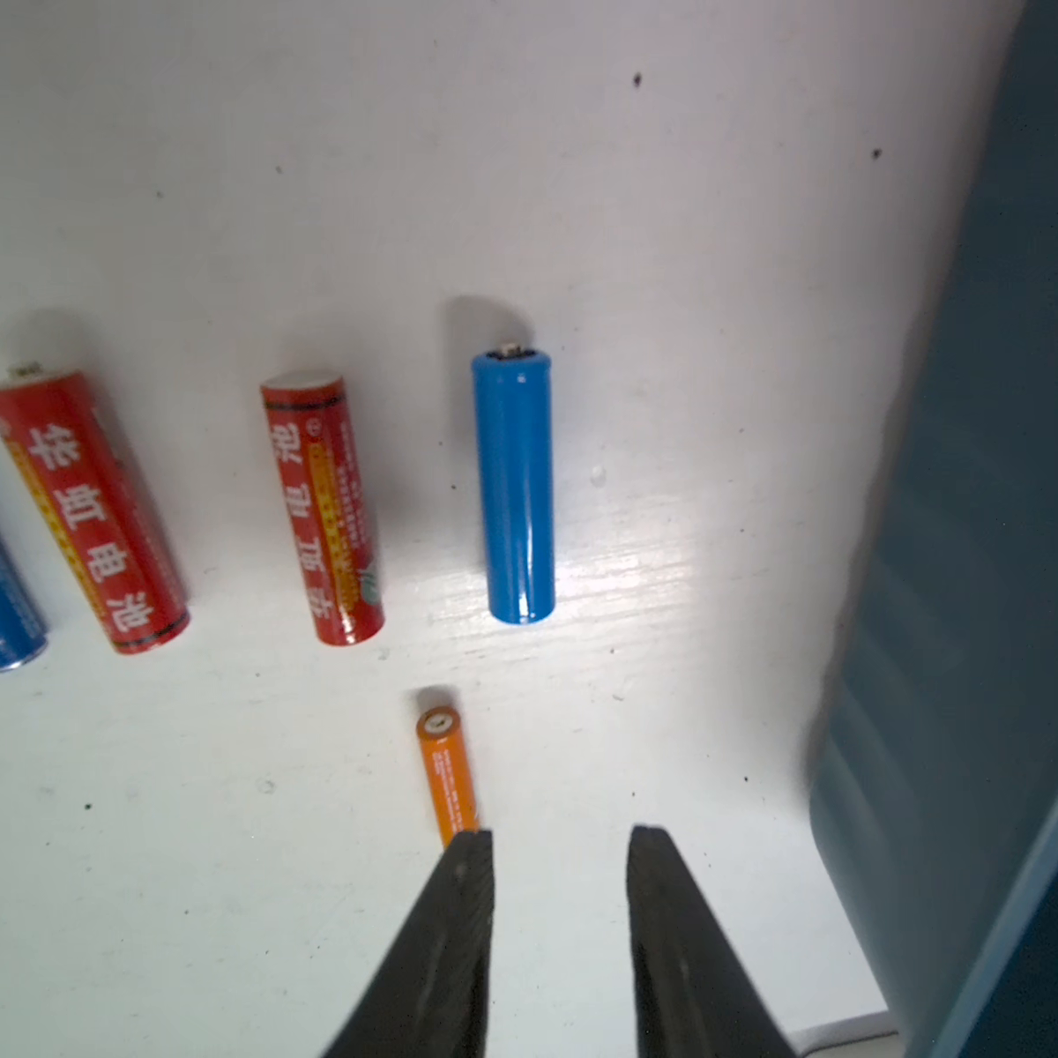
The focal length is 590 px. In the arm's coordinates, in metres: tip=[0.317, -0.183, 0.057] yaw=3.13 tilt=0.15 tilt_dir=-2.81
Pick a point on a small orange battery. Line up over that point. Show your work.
Small orange battery: pixel (449, 773)
Going straight down, the gripper lands at: (540, 668)
Gap right in the picture ≈ -0.022 m
Gap up in the picture ≈ -0.019 m
Picture right, in the arm's axes = (cos(yaw), sin(yaw)) = (cos(3.13), sin(3.13)) = (-1.000, 0.012)
Picture up, in the arm's axes = (-sin(yaw), cos(yaw)) = (-0.012, -1.000)
Move = gap right × picture right + gap up × picture up = -0.022 × (-1.000, 0.012) + (-0.019) × (-0.012, -1.000) = (0.022, 0.019) m
Target = tip + move = (0.317, -0.183) + (0.022, 0.019) = (0.339, -0.164) m
Length of the move = √(0.022² + 0.019²) = 0.029 m
Lined up before moving (within 0.02 m)? 0.029 ≥ 0.02, so no
